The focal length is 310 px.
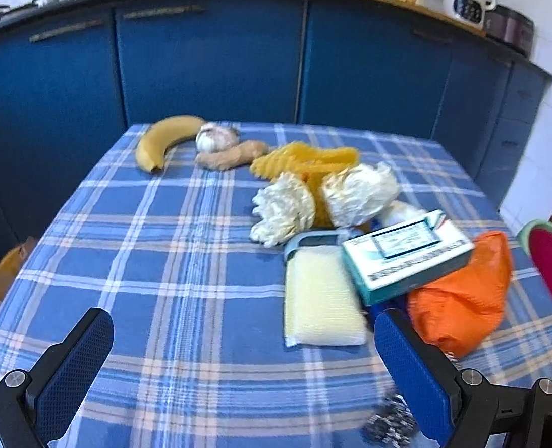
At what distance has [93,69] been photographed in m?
0.472

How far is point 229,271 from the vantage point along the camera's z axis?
25.2cm

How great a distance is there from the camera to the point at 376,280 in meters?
0.194

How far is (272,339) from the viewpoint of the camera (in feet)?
0.678

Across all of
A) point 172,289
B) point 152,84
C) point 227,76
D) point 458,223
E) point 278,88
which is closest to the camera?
point 172,289

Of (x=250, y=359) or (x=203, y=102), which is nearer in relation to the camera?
(x=250, y=359)

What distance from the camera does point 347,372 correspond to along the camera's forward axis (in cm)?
19.0

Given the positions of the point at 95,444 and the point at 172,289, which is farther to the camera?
the point at 172,289

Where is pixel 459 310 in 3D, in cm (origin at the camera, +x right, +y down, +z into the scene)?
(13.1, 6.0, 18.7)

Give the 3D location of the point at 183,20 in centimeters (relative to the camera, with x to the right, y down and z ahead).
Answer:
(-16.6, -38.7, 47.9)

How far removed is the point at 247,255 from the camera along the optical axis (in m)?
0.267

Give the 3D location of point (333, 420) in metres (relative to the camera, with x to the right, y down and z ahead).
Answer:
(0.038, 0.121, 0.163)

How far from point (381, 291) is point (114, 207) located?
273 millimetres

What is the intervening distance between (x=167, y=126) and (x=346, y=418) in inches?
15.68

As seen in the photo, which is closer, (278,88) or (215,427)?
(215,427)

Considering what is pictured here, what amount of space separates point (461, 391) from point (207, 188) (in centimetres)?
31.4

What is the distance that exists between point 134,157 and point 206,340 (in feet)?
0.967

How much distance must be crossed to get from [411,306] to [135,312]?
0.205 metres

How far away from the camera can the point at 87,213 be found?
29.2 cm

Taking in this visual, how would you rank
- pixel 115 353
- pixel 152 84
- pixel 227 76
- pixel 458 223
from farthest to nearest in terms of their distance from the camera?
pixel 227 76, pixel 152 84, pixel 458 223, pixel 115 353

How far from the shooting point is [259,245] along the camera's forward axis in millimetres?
277

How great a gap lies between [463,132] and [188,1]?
940 mm

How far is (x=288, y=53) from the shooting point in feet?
1.938
